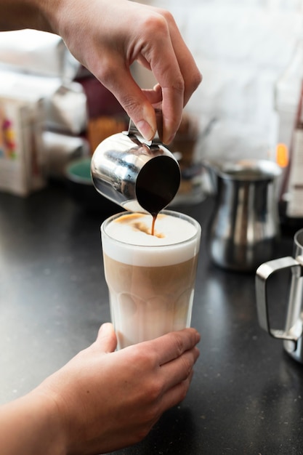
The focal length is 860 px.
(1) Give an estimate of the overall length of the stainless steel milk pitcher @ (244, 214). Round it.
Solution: Around 12 cm
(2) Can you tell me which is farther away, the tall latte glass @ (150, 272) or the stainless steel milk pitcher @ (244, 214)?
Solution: The stainless steel milk pitcher
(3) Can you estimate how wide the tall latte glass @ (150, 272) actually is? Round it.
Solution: Around 7 cm
